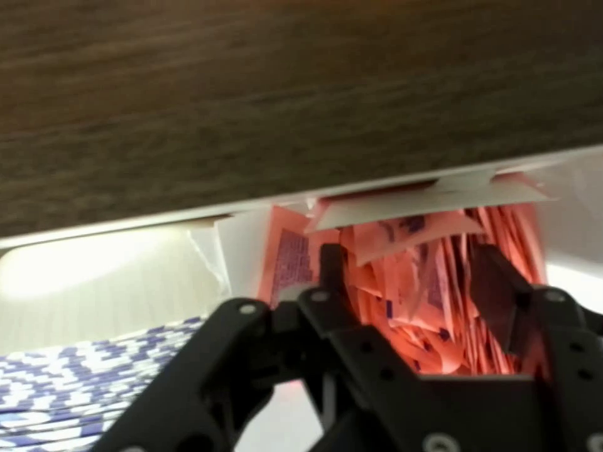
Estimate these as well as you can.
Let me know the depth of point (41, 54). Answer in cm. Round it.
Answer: 9 cm
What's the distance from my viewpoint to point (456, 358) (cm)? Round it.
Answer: 17 cm
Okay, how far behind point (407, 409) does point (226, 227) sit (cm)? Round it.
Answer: 8 cm
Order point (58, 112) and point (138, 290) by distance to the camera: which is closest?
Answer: point (58, 112)
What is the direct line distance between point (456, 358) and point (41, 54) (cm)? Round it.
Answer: 16 cm
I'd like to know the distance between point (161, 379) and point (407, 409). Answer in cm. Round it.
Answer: 5 cm
